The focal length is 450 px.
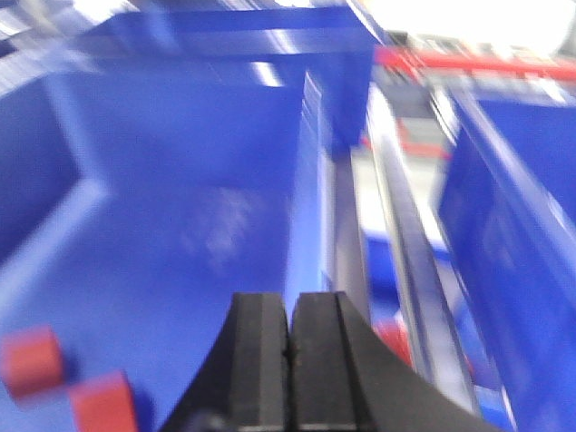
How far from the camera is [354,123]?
2.212 feet

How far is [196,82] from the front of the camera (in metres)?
0.518

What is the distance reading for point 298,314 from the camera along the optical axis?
0.105 meters

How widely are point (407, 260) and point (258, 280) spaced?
7.01 inches

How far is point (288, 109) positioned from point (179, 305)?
0.832ft

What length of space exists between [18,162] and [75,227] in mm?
94

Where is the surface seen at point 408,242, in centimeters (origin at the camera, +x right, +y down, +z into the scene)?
(14.6, 3.2, 54.5)

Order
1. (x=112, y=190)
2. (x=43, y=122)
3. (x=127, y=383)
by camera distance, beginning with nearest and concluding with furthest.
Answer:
(x=127, y=383) → (x=43, y=122) → (x=112, y=190)

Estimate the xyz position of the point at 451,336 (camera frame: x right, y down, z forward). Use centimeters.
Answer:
(15.5, 11.4, 43.1)

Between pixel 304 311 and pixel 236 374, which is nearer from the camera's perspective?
pixel 236 374

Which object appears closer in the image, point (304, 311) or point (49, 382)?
point (304, 311)

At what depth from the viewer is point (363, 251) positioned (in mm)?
528

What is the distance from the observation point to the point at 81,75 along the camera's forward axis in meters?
0.517

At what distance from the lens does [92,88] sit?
526 mm

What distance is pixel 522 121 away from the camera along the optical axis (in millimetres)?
515

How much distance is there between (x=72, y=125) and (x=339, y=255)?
36.4 centimetres

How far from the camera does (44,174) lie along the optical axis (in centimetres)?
54.2

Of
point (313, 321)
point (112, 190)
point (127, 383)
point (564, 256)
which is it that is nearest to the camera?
point (313, 321)

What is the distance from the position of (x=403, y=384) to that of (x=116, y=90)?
1.744 ft

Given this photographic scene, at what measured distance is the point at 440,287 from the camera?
0.487m

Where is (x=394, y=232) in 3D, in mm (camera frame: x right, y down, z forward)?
(134, 21, 568)

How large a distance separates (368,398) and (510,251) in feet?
1.175

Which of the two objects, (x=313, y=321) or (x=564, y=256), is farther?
(x=564, y=256)
